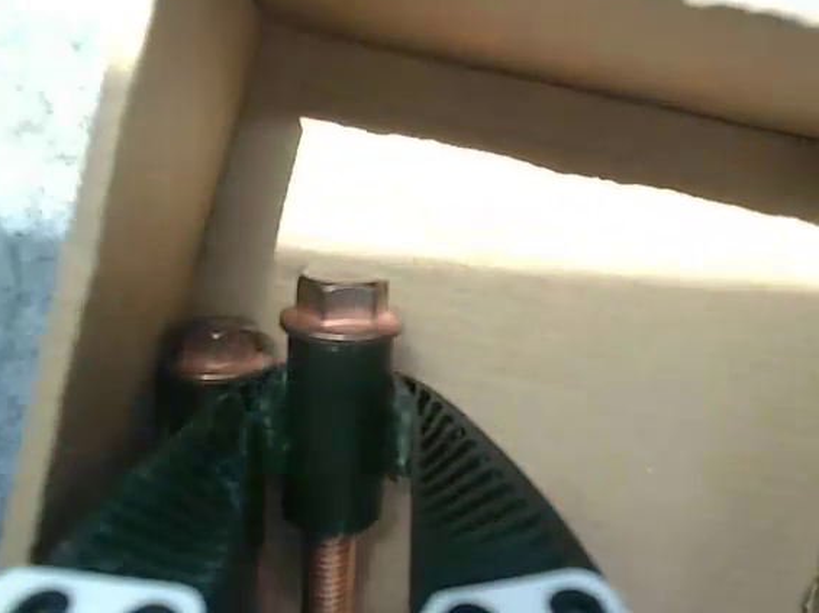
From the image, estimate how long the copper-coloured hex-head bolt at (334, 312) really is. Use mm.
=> 18mm.
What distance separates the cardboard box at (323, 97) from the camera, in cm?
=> 13.4cm.
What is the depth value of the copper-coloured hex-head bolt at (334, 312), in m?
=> 0.109m.
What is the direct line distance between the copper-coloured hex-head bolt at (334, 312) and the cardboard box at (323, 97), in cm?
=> 4.9cm.
